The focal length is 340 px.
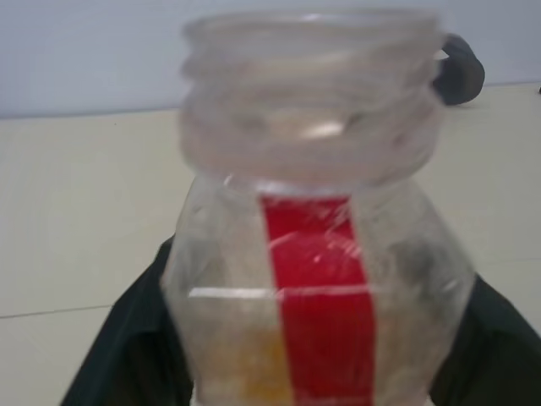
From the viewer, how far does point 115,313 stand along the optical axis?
0.06 meters

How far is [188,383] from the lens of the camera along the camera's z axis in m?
0.07

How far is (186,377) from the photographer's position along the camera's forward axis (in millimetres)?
67
